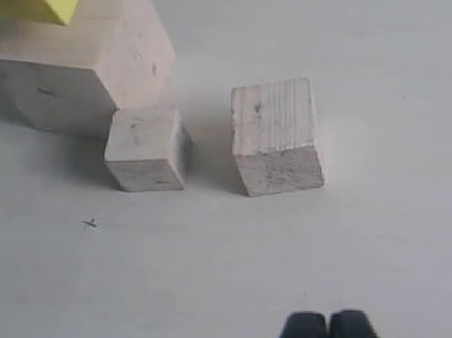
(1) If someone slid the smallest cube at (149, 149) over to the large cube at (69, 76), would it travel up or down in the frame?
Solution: up
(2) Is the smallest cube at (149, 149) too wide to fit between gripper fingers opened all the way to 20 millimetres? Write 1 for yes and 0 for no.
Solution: 1
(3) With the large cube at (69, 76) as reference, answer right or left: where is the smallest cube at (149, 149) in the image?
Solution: right
